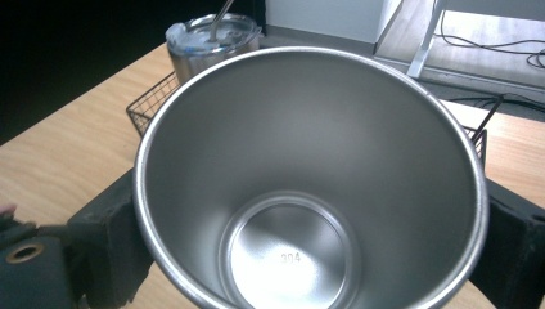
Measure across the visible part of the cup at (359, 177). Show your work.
Real size ≈ 8.2 cm
Endpoints: (134, 177), (483, 177)
Size in the image = 483 - 134 = 349 px
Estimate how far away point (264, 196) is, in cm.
11.8
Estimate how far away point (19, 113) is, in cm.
97.8
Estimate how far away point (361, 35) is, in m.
1.71
